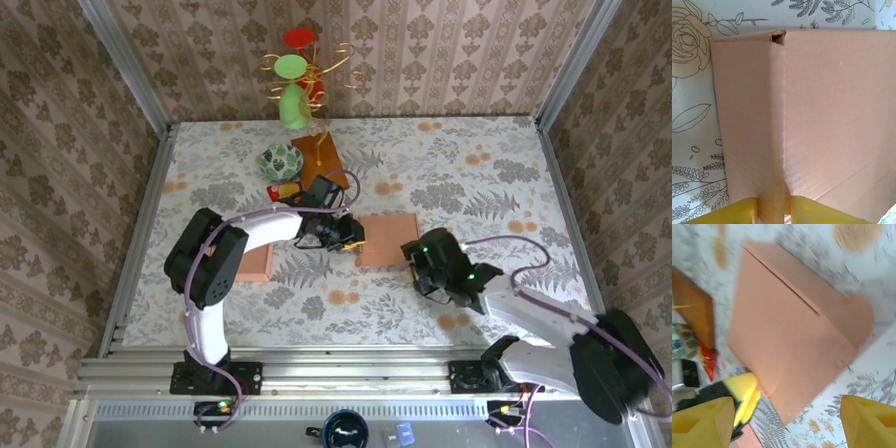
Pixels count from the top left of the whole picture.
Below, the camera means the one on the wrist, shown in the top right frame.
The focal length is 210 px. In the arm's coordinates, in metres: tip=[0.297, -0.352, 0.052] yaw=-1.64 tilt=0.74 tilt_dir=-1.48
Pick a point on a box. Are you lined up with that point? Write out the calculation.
Box: at (845, 106)
Where the gripper would land if it went straight down: (774, 207)
Offset right in the picture ≈ 0.034 m
Offset up in the picture ≈ 0.040 m
Picture right, in the arm's axes = (cos(yaw), sin(yaw)) = (cos(-1.64), sin(-1.64)) = (-0.069, -0.998)
Picture up, in the arm's axes = (-sin(yaw), cos(yaw)) = (0.998, -0.069)
Move = offset right × picture right + offset up × picture up = 0.034 × (-0.069, -0.998) + 0.040 × (0.998, -0.069) = (0.038, -0.037) m
Goal = tip + move = (0.297, -0.352) + (0.038, -0.037) = (0.335, -0.389) m
Length of the move = √(0.038² + (-0.037)²) = 0.053 m
Lined up (within 0.02 m)? 0.053 ≥ 0.02, so no
